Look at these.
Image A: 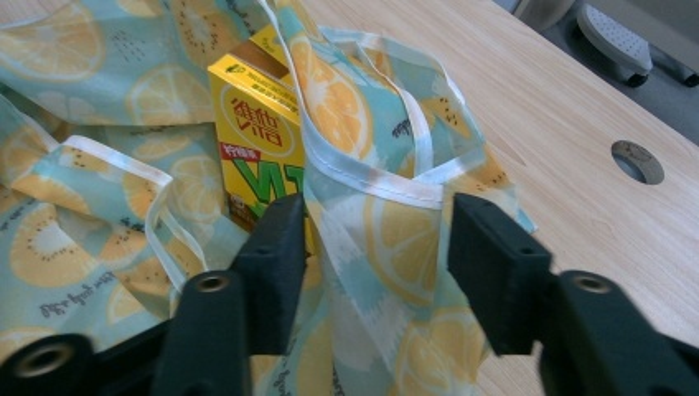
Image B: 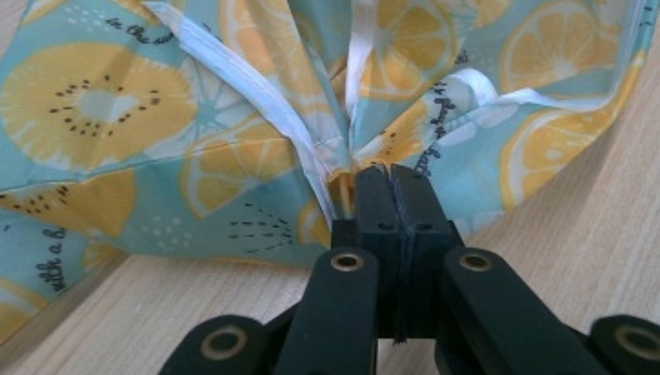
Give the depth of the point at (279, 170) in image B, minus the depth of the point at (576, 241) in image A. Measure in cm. -15.7
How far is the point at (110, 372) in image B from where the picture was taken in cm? 12.0
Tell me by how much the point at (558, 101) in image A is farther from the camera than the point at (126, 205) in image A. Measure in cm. 16.5
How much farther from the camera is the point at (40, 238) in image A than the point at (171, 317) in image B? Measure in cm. 4.1
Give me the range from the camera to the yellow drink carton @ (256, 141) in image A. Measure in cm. 14.5
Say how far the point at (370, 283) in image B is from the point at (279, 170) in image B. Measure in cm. 4.6
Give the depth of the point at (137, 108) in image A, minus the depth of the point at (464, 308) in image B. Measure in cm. 13.4
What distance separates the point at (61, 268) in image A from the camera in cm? 16.3
